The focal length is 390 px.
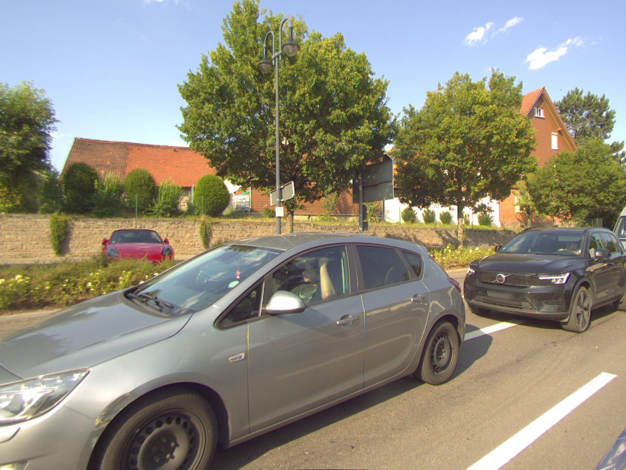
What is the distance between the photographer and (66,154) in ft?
123

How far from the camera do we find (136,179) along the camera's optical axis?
21.5 metres

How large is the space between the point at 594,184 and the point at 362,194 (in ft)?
52.9

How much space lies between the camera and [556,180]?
2277 centimetres

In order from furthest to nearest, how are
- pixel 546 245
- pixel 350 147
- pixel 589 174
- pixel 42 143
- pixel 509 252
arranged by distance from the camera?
pixel 589 174
pixel 42 143
pixel 350 147
pixel 546 245
pixel 509 252

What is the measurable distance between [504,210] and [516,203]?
127 centimetres

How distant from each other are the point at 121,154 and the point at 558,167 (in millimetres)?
38117

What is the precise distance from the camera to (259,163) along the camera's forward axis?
13.5 metres

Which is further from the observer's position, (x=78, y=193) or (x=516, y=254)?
(x=78, y=193)

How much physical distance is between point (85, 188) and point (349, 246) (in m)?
21.2

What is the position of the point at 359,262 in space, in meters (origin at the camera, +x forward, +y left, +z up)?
(3.33, -0.40, -0.22)

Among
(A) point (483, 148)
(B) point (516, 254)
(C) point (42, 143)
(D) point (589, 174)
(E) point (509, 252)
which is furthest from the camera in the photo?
(D) point (589, 174)

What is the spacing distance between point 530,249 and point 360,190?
9.01 m

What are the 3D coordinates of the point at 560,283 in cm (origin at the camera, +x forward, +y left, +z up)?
(563, -370, -69)

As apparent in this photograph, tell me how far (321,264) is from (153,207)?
2068cm

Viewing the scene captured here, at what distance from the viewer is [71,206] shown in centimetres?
2054

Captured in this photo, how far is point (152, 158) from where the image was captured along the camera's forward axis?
40.7 metres

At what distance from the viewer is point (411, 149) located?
18.0 meters

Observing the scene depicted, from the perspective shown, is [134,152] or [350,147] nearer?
[350,147]

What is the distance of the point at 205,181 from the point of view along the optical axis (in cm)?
2276

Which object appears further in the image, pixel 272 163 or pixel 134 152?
pixel 134 152

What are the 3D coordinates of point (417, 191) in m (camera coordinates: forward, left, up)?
(19.80, -5.41, 2.15)

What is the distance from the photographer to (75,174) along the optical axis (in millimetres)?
20453
